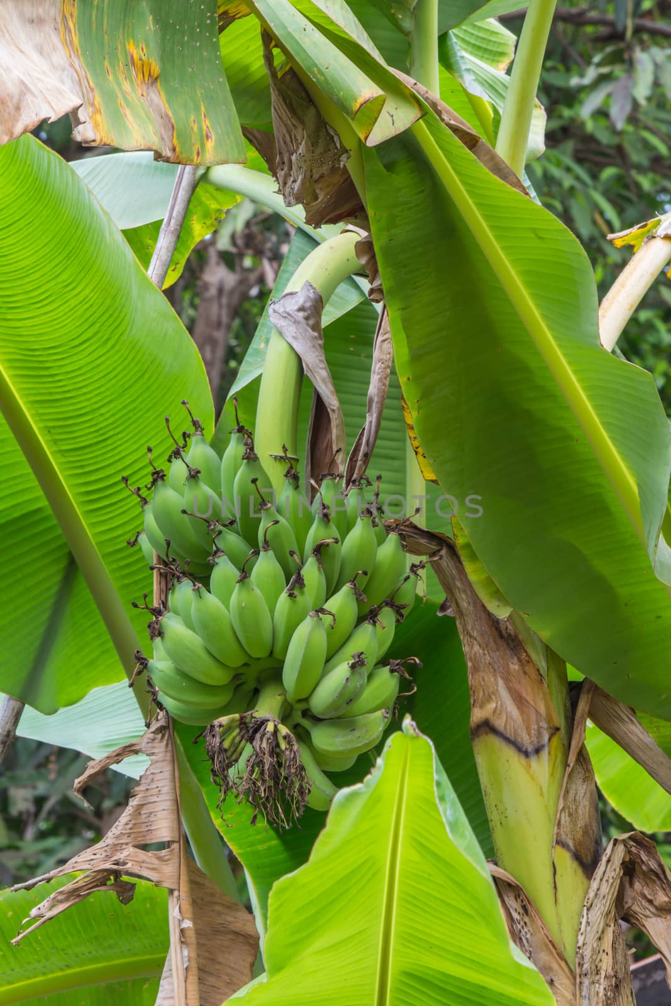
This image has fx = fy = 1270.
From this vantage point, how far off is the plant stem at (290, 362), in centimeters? ~146.0cm.
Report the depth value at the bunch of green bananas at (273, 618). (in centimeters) ~136.8cm.
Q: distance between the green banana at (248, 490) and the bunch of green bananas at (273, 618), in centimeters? ~14.4cm.
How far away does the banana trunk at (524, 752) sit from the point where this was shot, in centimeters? ~144.4cm.
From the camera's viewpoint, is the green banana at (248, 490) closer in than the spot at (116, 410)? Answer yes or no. Yes.
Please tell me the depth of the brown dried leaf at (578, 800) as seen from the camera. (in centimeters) ~145.6cm.
